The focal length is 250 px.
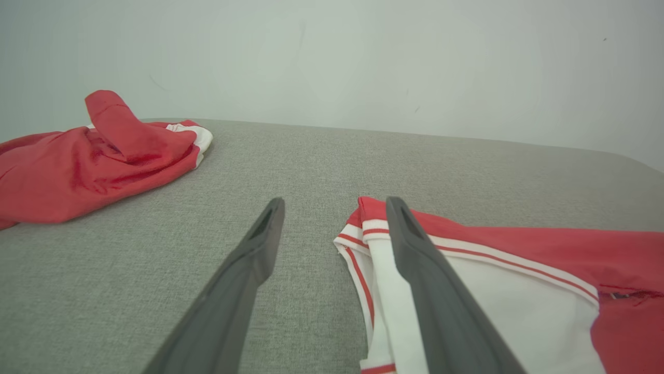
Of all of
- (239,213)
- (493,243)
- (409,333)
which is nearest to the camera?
(409,333)

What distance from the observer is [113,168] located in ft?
0.737

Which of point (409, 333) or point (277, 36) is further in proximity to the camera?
point (277, 36)

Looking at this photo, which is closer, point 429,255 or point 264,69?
point 429,255

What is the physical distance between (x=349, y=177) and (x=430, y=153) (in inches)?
5.93

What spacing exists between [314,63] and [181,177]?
386 millimetres

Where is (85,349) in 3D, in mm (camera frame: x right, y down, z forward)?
(-146, 89, 138)

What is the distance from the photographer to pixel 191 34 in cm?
47.9

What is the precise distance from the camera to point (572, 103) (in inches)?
22.59

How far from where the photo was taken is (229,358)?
61 millimetres

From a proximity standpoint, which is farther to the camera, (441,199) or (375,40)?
(375,40)

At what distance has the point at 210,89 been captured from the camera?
1.761 ft

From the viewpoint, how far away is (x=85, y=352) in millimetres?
137

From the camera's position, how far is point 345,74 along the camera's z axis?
53.1 cm

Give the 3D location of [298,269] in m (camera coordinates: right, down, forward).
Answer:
(-0.026, 0.053, 0.187)

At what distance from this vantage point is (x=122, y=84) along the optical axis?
1.711ft

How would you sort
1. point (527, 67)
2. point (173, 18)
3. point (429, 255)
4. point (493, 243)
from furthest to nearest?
point (527, 67)
point (173, 18)
point (493, 243)
point (429, 255)

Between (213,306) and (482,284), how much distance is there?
6.51 inches

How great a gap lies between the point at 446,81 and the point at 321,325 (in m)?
0.576

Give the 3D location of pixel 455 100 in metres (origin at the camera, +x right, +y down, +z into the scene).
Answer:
(0.283, -0.227, 0.567)

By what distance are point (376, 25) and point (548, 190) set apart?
16.51 inches

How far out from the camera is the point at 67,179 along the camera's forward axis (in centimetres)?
20.6

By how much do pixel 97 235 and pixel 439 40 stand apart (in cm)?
62.2
